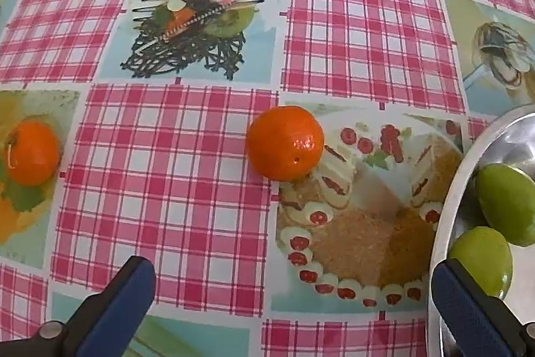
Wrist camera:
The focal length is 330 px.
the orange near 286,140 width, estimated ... 0.035 meters.
